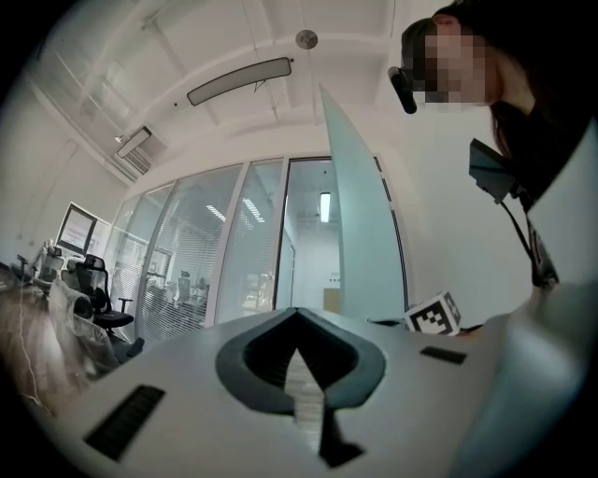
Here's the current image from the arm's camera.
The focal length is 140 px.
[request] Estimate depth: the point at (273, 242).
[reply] 104.7 cm
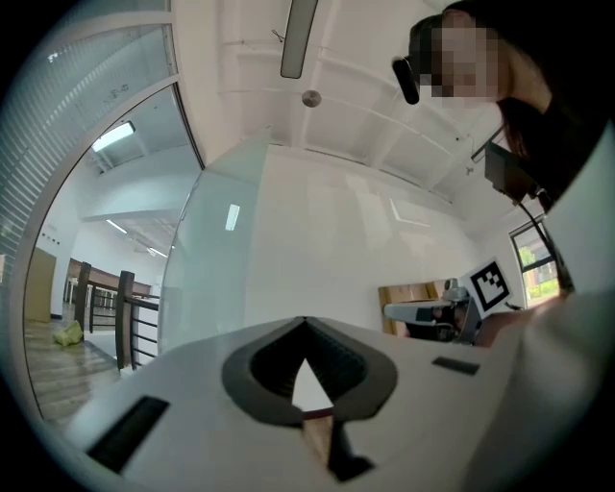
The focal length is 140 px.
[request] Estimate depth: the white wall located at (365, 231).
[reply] 166.8 cm
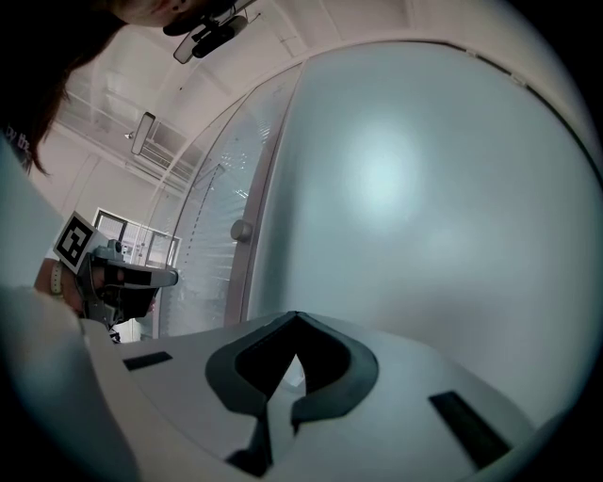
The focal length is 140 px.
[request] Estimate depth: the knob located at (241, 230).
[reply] 19.0 cm
